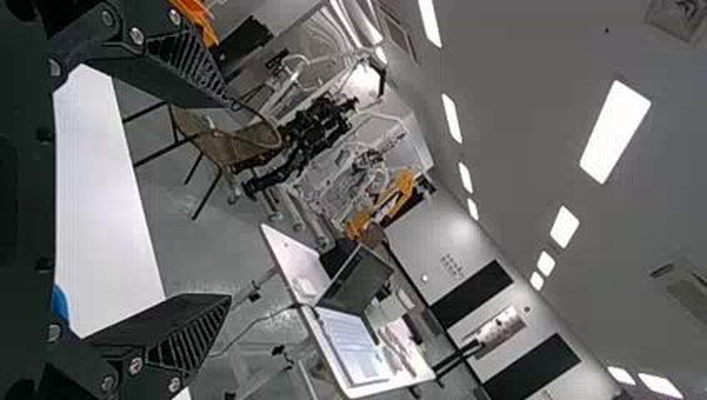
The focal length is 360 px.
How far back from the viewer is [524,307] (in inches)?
288.25

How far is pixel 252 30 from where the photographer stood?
5.162m

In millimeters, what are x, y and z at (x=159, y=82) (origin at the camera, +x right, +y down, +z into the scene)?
(-79, -46, 143)

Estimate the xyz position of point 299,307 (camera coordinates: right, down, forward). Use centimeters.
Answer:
(-16.4, 30.1, 99.4)

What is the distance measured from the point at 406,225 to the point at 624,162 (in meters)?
5.028

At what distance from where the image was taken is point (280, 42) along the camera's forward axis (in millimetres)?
5183

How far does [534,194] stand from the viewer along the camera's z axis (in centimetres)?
497.5

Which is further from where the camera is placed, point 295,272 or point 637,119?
point 637,119

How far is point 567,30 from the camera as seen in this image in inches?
98.85

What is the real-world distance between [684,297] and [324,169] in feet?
14.477

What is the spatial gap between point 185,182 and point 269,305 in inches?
41.52

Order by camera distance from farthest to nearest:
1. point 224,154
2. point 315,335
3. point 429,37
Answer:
1. point 429,37
2. point 224,154
3. point 315,335

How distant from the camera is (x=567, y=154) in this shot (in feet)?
11.682

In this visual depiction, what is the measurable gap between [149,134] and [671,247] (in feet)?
14.104

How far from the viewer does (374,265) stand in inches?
47.67

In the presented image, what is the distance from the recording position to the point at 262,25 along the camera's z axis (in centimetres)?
515.5

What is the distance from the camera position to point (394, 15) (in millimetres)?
5166

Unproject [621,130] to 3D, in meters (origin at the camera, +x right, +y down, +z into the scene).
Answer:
(1.867, -0.482, 2.559)

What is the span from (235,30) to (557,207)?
5.073 metres

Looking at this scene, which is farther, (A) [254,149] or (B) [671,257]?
(B) [671,257]

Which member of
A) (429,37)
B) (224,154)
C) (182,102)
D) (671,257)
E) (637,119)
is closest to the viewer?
(182,102)

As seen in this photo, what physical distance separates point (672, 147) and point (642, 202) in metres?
0.802

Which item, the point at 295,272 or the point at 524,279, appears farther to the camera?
the point at 524,279
